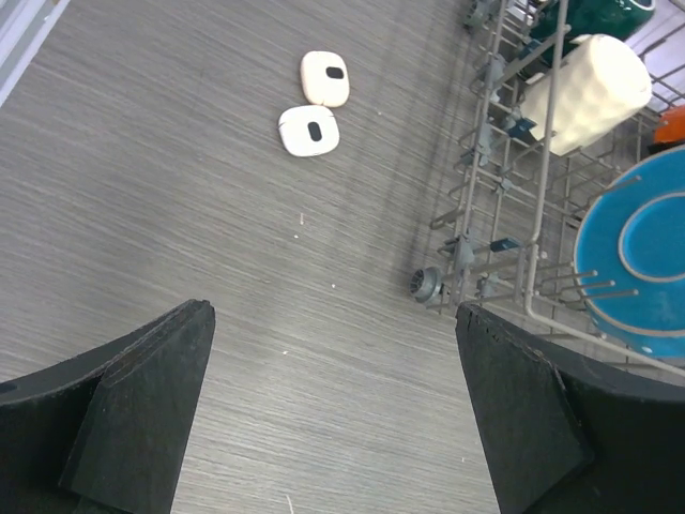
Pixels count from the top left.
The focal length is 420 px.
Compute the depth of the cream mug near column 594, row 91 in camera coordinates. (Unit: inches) Approx. 14.9 in
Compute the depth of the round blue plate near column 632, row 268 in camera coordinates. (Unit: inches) Approx. 14.4 in
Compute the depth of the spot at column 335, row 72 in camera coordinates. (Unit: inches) Approx. 15.5 in
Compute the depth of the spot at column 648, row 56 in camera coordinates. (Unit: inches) Approx. 22.2 in
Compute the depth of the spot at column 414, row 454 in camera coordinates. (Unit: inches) Approx. 15.0 in
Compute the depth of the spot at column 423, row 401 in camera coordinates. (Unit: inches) Approx. 15.5 in
